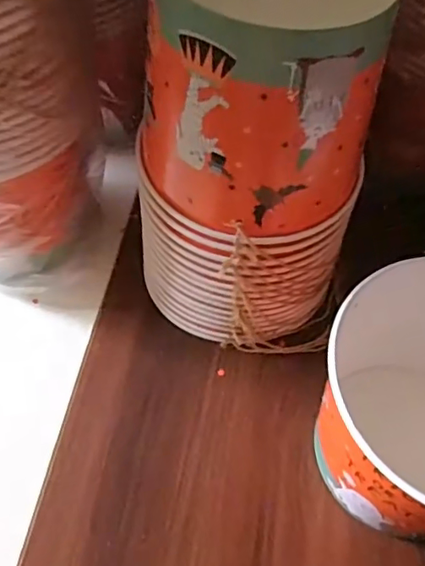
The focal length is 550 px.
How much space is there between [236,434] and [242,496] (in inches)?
1.81

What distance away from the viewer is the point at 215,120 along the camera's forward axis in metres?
0.297

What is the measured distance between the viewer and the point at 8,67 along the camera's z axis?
12.86 inches

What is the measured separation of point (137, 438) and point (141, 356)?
0.070 meters

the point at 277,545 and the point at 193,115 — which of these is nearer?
the point at 193,115

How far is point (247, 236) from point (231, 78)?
0.102 metres

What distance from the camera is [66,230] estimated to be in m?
0.469

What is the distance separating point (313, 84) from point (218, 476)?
0.913ft

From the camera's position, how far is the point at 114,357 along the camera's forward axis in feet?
1.499

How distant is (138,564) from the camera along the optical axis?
0.373 metres

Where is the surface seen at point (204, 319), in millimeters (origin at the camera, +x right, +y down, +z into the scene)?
(-7, 30, 461)

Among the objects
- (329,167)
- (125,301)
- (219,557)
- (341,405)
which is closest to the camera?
(341,405)

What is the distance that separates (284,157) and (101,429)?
0.246m

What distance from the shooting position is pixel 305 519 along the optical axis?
0.390 meters

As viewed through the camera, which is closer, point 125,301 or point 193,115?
point 193,115

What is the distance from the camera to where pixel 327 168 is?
0.326 metres

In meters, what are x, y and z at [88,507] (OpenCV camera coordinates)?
(-0.087, 0.157, 0.391)

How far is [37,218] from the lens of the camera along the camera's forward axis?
1.443ft

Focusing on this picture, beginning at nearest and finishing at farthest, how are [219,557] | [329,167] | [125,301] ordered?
[329,167], [219,557], [125,301]

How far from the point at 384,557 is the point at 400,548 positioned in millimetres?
14

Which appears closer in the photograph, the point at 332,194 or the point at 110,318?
the point at 332,194

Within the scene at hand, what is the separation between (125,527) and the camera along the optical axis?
1.261ft

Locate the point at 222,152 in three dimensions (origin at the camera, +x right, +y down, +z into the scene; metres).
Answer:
(0.006, -0.073, 0.310)
